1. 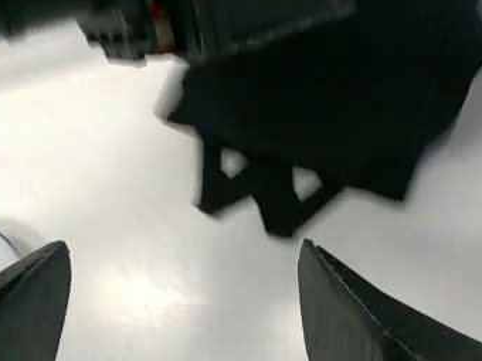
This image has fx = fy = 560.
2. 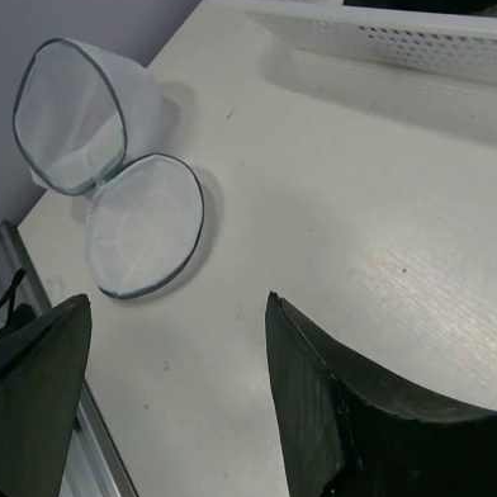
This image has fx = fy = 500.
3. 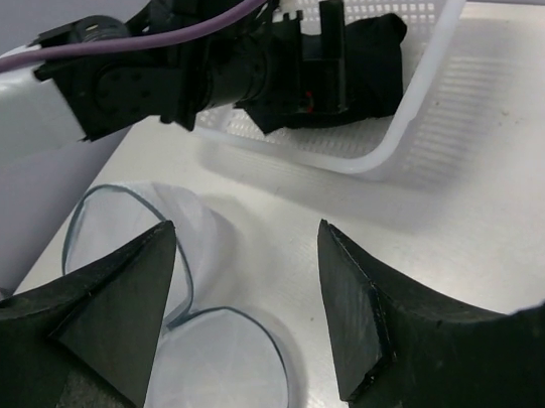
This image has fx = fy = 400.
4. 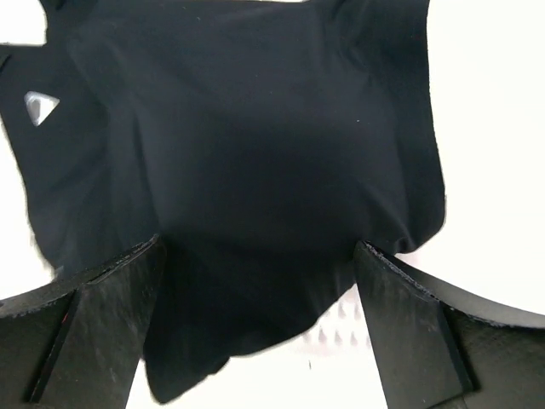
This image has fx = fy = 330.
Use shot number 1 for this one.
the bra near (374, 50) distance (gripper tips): 7.8 inches
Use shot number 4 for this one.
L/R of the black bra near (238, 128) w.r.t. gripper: left
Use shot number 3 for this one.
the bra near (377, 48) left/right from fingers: right 5.2 inches
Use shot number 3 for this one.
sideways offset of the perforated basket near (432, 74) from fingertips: right 6.1 inches
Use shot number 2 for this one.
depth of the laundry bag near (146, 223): 21.6 inches
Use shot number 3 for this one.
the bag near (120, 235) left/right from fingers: left 6.3 inches
